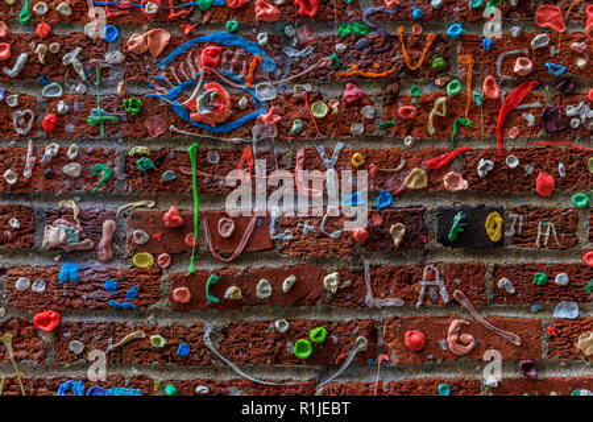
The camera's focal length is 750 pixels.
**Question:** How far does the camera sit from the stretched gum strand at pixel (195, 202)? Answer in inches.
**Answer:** Estimated at 37.4 inches.

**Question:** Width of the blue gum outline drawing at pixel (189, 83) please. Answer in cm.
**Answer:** Best guess: 16.6 centimeters.

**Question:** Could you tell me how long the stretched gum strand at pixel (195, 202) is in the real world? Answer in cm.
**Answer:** It's about 16.6 centimeters long.

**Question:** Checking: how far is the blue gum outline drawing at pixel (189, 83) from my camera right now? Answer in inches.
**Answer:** Approximately 37.6 inches.

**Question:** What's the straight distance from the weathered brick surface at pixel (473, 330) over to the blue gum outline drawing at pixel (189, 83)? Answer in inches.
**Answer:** It's about 18.8 inches.

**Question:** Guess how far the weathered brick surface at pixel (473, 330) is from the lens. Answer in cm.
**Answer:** Around 94.3 centimeters.

